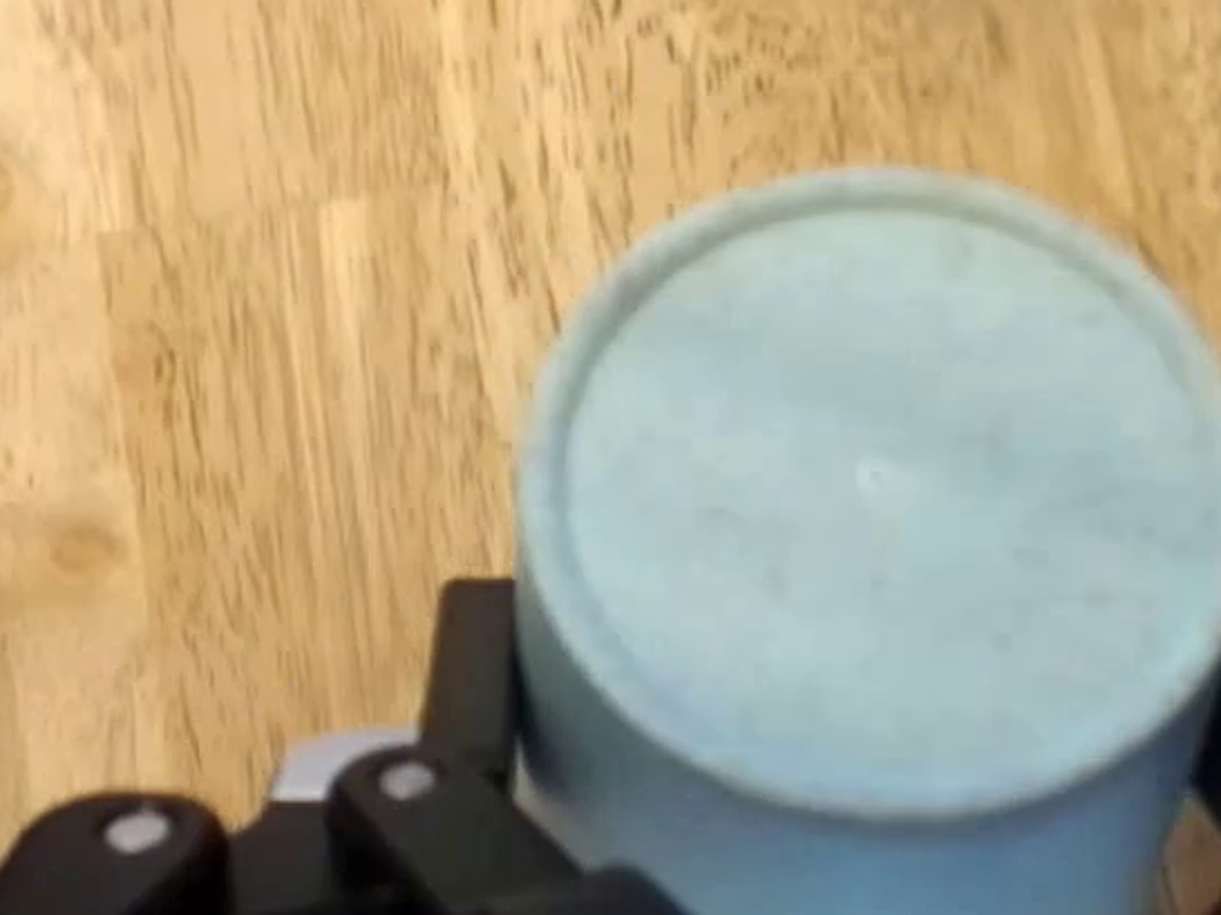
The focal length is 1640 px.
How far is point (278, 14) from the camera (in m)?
0.285
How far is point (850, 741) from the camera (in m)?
0.110
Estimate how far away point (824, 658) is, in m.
0.112
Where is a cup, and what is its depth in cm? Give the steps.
Location: (891, 461)
Opposite edges: (518, 485), (1208, 704)
Span in the image = sqrt((1208 - 518)^2 + (704 - 485)^2) = 724 px
Physical span: about 5.0 cm
Depth = focal length * physical span / span in the image = 1640 * 5.0 / 724 = 11.3 cm
